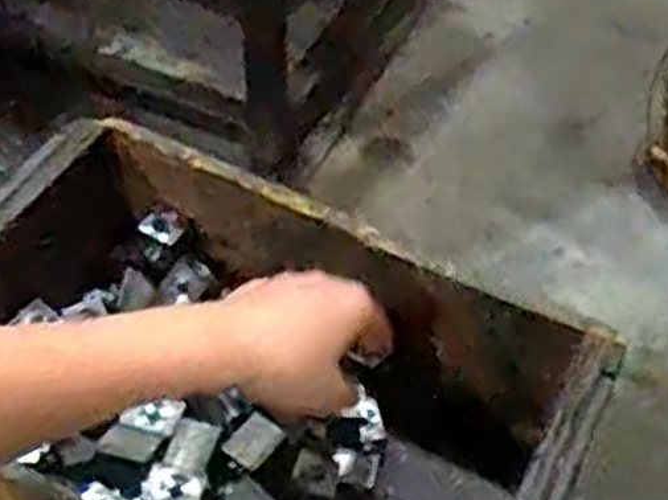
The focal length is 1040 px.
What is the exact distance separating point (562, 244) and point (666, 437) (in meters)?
0.371

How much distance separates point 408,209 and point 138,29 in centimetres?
60.3

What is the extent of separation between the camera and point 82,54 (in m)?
1.917

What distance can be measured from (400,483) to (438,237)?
3.851 ft

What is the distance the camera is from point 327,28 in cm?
219.2

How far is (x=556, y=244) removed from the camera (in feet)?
5.597

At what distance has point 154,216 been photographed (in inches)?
26.24

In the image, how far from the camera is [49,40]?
1.929 meters

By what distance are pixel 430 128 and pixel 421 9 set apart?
18.02 inches

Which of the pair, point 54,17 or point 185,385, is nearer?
point 185,385

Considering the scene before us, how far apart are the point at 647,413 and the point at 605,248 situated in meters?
0.326

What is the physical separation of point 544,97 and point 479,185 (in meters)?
0.346

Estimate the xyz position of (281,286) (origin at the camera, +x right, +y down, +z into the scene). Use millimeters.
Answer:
(-26, 18, 506)

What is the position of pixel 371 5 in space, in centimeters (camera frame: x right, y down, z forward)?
(8.0, -51.7, 226.4)

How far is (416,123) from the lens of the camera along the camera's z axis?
2026mm

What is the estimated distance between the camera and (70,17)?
73.49 inches

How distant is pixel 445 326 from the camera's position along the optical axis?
615mm

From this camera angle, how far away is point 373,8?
227.2 cm

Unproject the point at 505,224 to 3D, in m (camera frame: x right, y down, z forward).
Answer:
(0.309, -0.045, 1.871)
